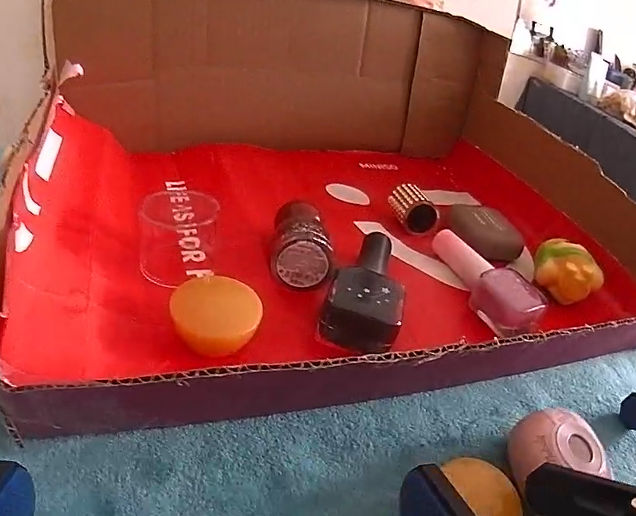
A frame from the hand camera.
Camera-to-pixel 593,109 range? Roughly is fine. Around 1.15m
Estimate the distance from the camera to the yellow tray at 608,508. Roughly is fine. Yellow tray not found
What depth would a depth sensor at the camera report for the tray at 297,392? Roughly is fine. Around 0.16m
